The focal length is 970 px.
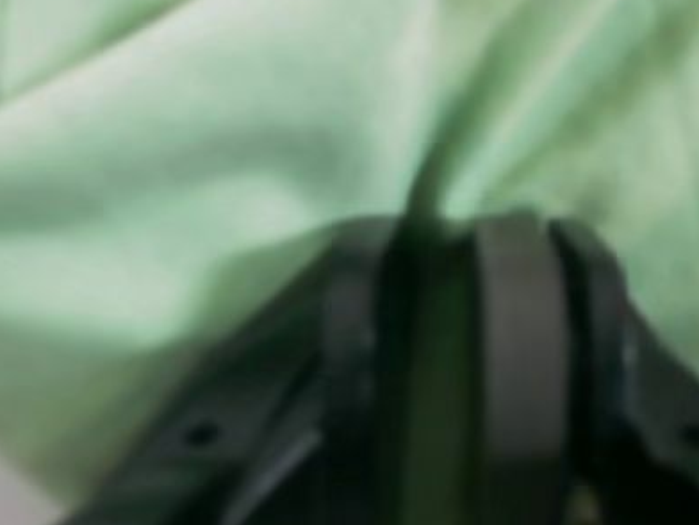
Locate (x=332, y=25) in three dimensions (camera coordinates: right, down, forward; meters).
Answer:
(-0.001, -0.025, 0.108)

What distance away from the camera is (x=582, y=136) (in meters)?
0.120

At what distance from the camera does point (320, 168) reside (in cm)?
11.1

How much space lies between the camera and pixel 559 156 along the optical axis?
120mm

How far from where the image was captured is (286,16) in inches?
4.22

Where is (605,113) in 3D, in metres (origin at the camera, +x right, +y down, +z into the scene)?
(0.032, -0.019, 0.121)

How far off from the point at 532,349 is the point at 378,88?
0.124 feet

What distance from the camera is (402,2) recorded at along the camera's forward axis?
11.1cm

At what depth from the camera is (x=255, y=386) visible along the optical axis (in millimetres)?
86

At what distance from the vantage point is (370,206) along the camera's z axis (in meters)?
0.113

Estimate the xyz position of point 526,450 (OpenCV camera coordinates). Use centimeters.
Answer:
(1.6, 1.7, 8.6)

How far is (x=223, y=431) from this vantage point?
81 millimetres

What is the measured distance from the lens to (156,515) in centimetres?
7.1
